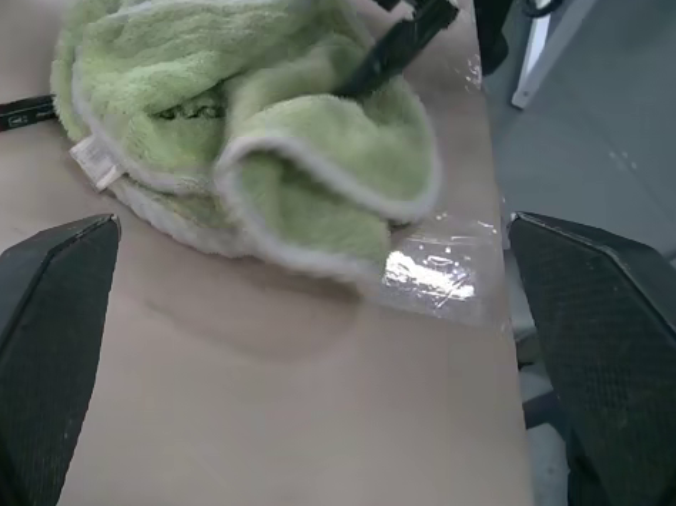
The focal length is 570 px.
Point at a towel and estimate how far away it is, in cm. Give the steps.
Location: (200, 90)
Endpoints: (54, 64), (436, 146)
Apparent size = √((436 − 54)² + (146 − 64)²) = 391 px
Real size ≈ 17.9 cm
Depth = focal length × real size / apparent size = 570 × 17.9 / 391 = 26.1 cm
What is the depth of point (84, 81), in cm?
24.0
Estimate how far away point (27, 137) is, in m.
0.248
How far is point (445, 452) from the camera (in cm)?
18.5
